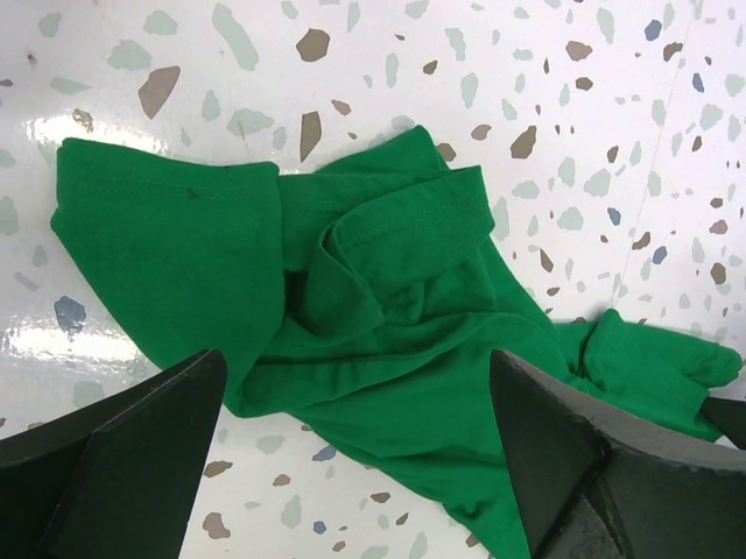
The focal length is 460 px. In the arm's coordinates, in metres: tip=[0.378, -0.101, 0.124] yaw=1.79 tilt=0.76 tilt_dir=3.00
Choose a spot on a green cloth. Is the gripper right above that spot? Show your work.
Green cloth: pixel (351, 285)
Going straight down, the gripper lands at: (312, 315)
Gap right in the picture: about 0.016 m
Gap up in the picture: about 0.015 m
Picture right, in the arm's axes = (cos(yaw), sin(yaw)) = (cos(1.79), sin(1.79)) = (-0.217, 0.976)
Picture up, in the arm's axes = (-sin(yaw), cos(yaw)) = (-0.976, -0.217)
Move = gap right * picture right + gap up * picture up = 0.016 * (-0.217, 0.976) + 0.015 * (-0.976, -0.217) = (-0.018, 0.012) m
New position = tip + move = (0.378, -0.101) + (-0.018, 0.012) = (0.360, -0.089) m
Length of the move = sqrt((-0.018)^2 + 0.012^2) = 0.022 m
Lined up (within 0.02 m)? 0.022 >= 0.02, so no
